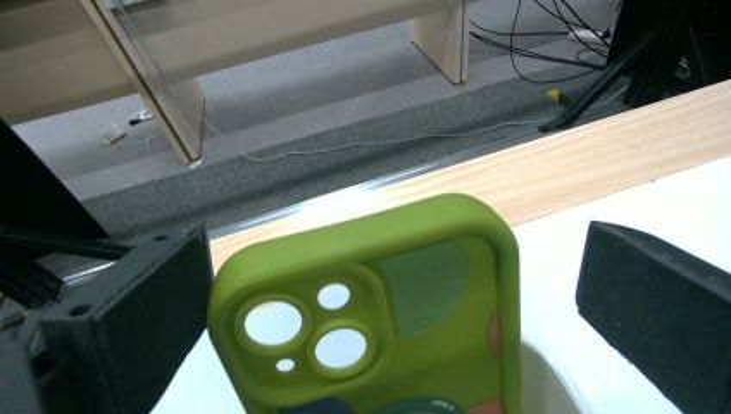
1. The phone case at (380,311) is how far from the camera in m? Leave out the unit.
0.086
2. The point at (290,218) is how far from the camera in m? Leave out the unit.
0.321
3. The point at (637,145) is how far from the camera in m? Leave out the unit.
0.321
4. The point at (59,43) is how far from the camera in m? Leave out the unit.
1.126
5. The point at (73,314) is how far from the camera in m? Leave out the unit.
0.055
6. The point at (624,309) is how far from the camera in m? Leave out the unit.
0.079
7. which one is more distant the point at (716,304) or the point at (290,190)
point at (290,190)
